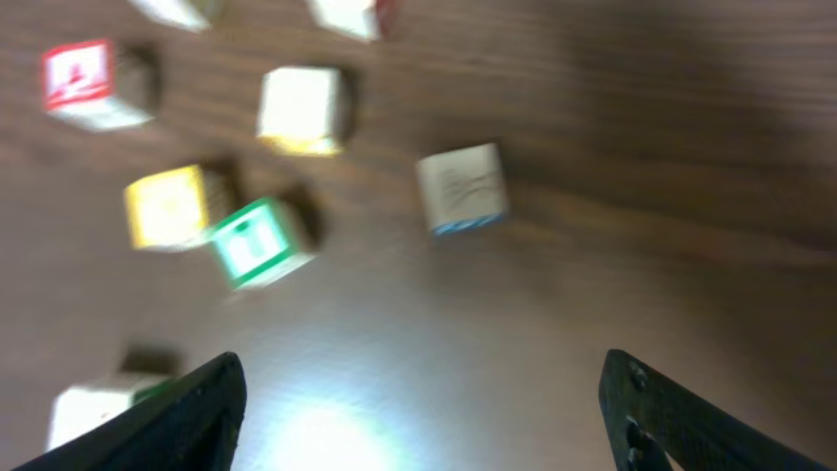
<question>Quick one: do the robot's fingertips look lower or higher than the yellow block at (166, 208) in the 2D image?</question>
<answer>Lower</answer>
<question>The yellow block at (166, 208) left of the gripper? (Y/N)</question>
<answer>Y</answer>
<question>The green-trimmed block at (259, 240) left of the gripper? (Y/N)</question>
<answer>Y</answer>
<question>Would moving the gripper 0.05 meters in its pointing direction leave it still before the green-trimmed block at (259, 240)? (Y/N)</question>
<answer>Y</answer>
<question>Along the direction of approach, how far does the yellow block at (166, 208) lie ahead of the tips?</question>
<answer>Approximately 10.2 centimeters</answer>
